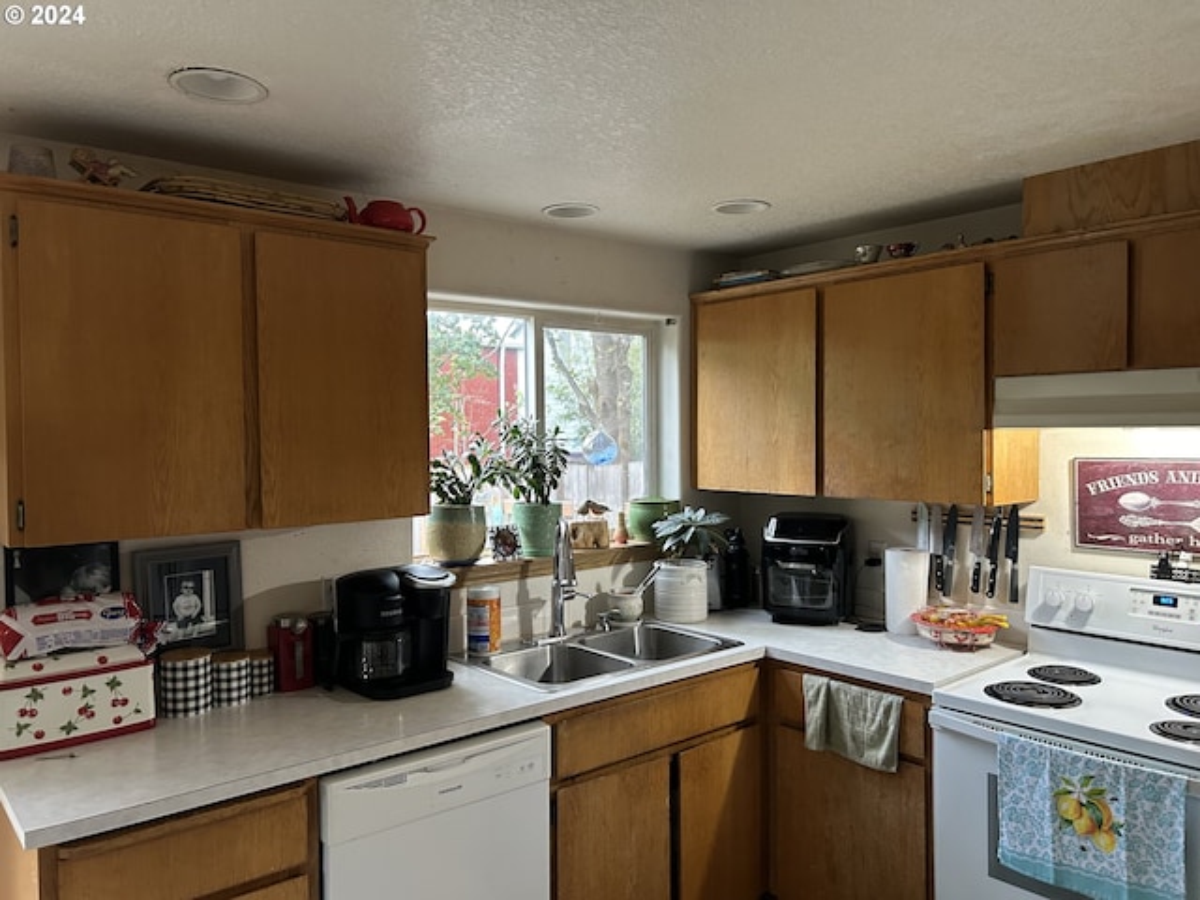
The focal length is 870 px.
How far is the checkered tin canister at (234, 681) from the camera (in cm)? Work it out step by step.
Opposite edges: (231, 651), (231, 705)
Physical size parallel to the image plane ≈ 13.7 cm
Size in pixels = 705 − 651 = 54 px
Depth = focal length × physical size ÷ size in pixels = 870 × 13.7 ÷ 54 = 220.7 cm
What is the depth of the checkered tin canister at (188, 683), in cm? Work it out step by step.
Opposite edges: (184, 648), (184, 716)
Physical size parallel to the image plane ≈ 16.5 cm
Size in pixels = 716 − 648 = 68 px
Depth = focal length × physical size ÷ size in pixels = 870 × 16.5 ÷ 68 = 211.1 cm
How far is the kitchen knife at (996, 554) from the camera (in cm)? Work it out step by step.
Opposite edges: (998, 508), (989, 599)
Physical size parallel to the image plane ≈ 30.1 cm
Size in pixels = √((998 − 989)² + (599 − 508)²) = 91 px
Depth = focal length × physical size ÷ size in pixels = 870 × 30.1 ÷ 91 = 287.8 cm
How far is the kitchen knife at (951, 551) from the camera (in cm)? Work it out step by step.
Opposite edges: (952, 504), (944, 597)
Physical size parallel to the image plane ≈ 31.4 cm
Size in pixels = √((952 − 944)² + (597 − 504)²) = 93 px
Depth = focal length × physical size ÷ size in pixels = 870 × 31.4 ÷ 93 = 293.7 cm
